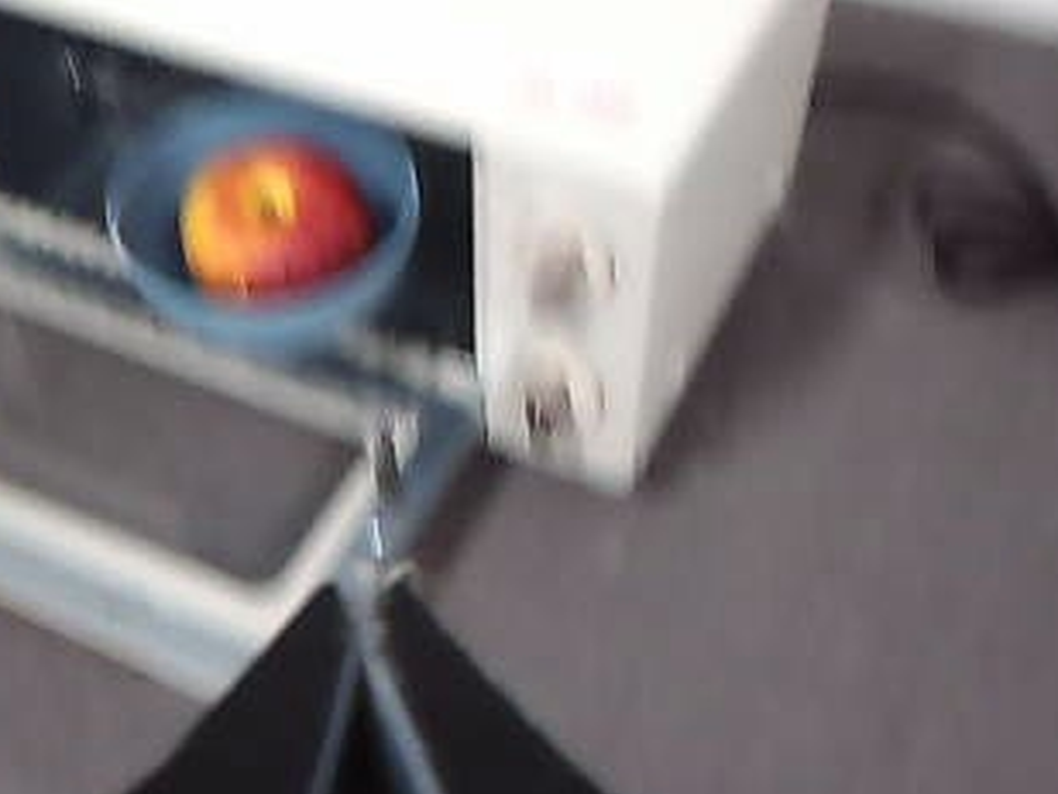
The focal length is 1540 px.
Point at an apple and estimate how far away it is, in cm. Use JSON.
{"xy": [276, 221], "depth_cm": 56.5}
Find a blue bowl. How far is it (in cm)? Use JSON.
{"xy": [283, 328], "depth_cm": 55.4}
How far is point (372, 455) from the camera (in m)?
0.623
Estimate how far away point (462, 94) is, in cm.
51.4
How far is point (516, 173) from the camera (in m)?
0.511
